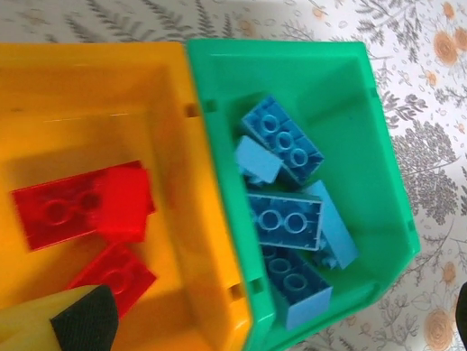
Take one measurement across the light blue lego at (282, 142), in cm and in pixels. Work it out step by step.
True size ≈ 6.3 cm
Endpoints: (253, 108), (310, 175)
Size in pixels = √((310 - 253)² + (175 - 108)²) = 88 px
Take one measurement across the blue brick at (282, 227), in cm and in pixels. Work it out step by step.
True size ≈ 3.3 cm
Endpoints: (281, 246), (285, 193)
Size in pixels = √((285 - 281)² + (246 - 193)²) = 53 px
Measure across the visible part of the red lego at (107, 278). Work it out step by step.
True size ≈ 3.1 cm
Endpoints: (91, 263), (134, 302)
Size in pixels = √((134 - 91)² + (302 - 263)²) = 58 px
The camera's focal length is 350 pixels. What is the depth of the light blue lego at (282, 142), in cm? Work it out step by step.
Distance from the camera = focal length × true size / size in pixels = 350 × 6.3 / 88 = 25.1 cm
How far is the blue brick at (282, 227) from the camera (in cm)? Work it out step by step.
Distance from the camera = focal length × true size / size in pixels = 350 × 3.3 / 53 = 21.8 cm
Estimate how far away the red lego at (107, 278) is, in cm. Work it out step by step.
Distance from the camera = focal length × true size / size in pixels = 350 × 3.1 / 58 = 18.7 cm
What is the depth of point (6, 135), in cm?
19.2
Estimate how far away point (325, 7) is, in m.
0.324
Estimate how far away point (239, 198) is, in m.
0.169
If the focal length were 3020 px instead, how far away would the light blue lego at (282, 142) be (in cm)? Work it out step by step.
Distance from the camera = focal length × true size / size in pixels = 3020 × 6.3 / 88 = 216.2 cm
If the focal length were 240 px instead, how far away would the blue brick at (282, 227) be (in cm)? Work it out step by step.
Distance from the camera = focal length × true size / size in pixels = 240 × 3.3 / 53 = 14.9 cm
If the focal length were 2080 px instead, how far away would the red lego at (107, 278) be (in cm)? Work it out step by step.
Distance from the camera = focal length × true size / size in pixels = 2080 × 3.1 / 58 = 111.2 cm
